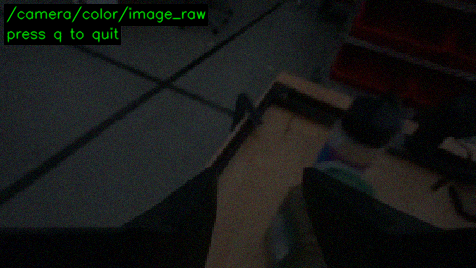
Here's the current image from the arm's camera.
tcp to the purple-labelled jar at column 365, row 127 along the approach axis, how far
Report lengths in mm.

90

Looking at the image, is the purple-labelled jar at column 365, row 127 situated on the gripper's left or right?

right

